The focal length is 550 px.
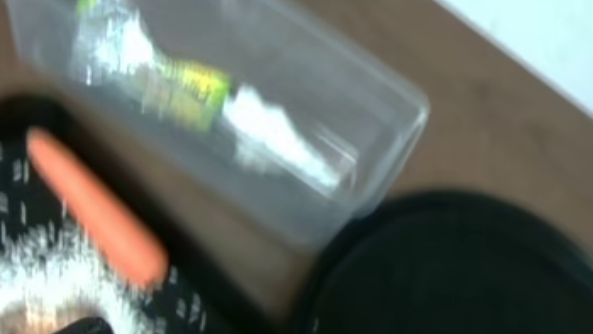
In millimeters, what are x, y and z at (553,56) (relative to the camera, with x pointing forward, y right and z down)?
(641, 318, -137)

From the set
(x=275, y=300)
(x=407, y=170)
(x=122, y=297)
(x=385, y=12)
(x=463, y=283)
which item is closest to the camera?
(x=122, y=297)

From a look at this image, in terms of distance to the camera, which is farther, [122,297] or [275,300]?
[275,300]

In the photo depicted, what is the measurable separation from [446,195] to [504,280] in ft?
0.298

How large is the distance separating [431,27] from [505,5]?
0.320 feet

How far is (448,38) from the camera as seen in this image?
0.643 metres

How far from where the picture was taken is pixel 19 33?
1.421ft

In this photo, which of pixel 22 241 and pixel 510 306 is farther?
pixel 510 306

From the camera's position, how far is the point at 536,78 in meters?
0.655

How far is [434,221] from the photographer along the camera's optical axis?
48.1 centimetres

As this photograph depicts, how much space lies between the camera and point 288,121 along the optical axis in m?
0.466

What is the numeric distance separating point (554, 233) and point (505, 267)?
6.7 cm

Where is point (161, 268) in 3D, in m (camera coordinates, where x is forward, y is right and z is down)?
(0.379, -0.086, 0.066)

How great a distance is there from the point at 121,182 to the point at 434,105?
0.319 metres

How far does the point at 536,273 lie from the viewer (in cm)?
48.3

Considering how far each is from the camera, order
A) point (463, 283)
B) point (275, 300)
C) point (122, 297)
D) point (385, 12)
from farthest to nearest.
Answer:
point (385, 12)
point (463, 283)
point (275, 300)
point (122, 297)

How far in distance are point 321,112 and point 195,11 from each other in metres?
0.145

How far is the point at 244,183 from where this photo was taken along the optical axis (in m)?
0.454

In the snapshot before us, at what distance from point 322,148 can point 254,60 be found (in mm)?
105

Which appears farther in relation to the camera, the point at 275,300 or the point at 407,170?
the point at 407,170

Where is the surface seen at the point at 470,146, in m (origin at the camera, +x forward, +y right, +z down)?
(0.554, 0.181, -0.021)

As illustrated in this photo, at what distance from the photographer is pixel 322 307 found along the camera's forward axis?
0.409m

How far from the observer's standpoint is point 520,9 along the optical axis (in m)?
0.630
